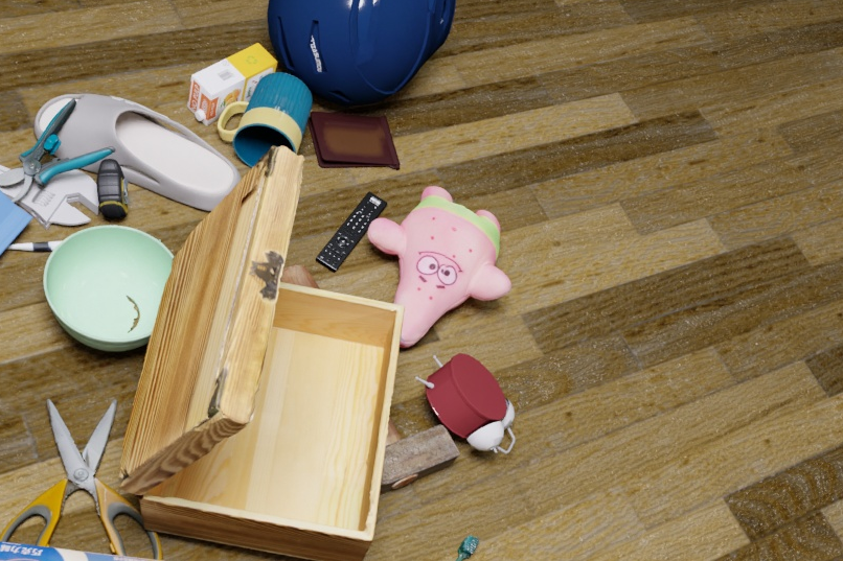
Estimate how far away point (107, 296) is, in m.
1.034
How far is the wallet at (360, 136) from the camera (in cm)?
131.2
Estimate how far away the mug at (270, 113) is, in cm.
125.0
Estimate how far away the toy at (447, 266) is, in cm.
119.6
